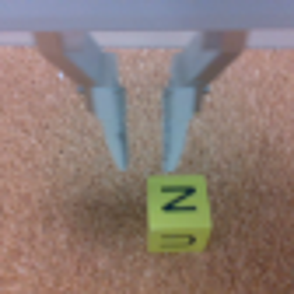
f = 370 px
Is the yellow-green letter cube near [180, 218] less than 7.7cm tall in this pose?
yep
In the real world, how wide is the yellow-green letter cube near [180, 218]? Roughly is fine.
3cm
